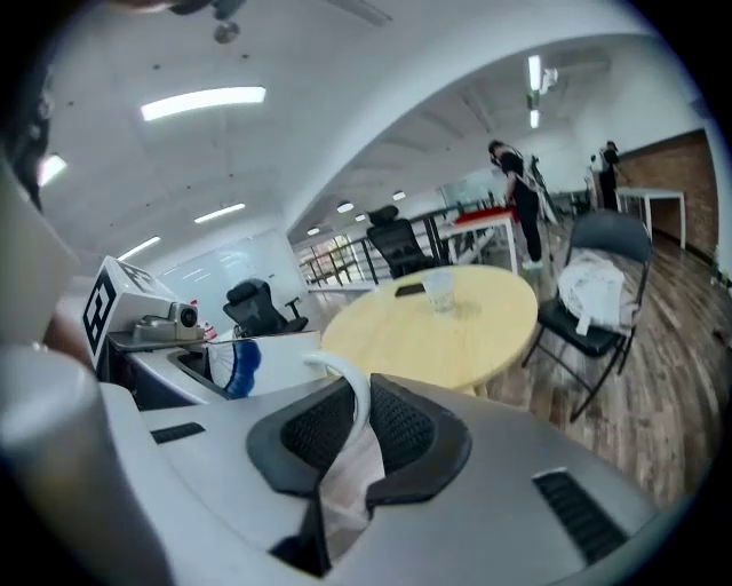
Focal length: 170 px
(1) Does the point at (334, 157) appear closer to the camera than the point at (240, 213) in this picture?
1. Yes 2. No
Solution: 1
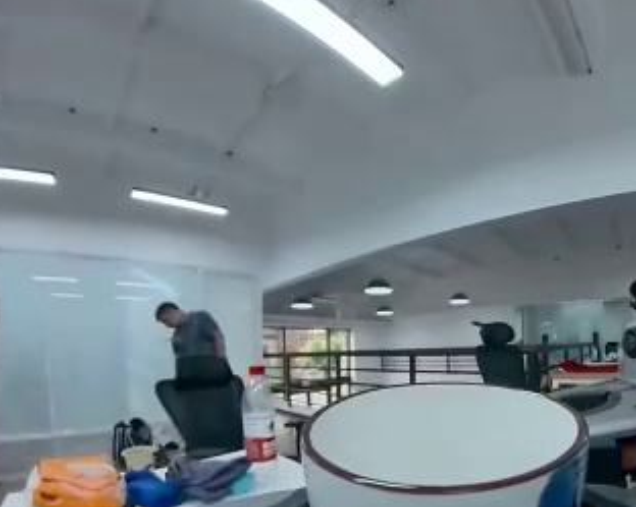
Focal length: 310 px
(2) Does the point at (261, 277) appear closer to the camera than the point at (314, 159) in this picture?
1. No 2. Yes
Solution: 1
